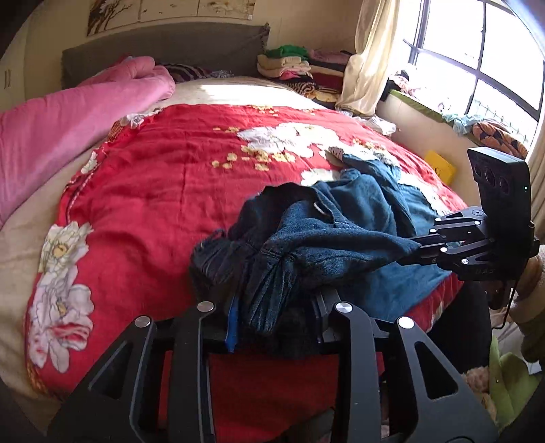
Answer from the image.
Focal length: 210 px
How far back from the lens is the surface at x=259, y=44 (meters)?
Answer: 1.588
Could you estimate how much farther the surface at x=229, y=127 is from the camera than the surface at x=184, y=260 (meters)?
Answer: 0.272
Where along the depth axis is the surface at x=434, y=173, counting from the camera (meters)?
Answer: 0.492
